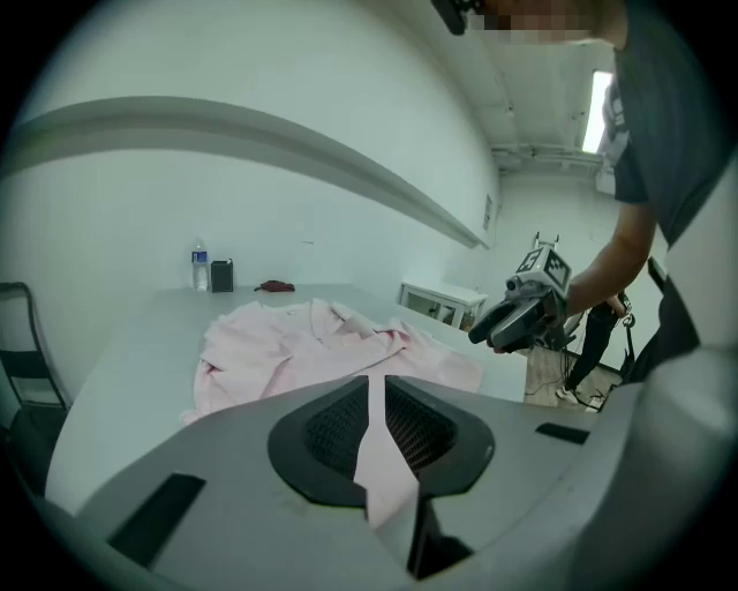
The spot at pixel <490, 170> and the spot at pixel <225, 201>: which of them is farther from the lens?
The spot at pixel <490, 170>.

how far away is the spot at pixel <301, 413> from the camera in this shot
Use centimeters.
About 6.4 centimetres.

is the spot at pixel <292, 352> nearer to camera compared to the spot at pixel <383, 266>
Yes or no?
Yes.

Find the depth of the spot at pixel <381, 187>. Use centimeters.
About 102.1 centimetres.

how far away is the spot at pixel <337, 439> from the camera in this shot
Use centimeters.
About 7.5 centimetres.

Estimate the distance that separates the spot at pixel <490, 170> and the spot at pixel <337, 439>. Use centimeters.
About 333.1 centimetres.

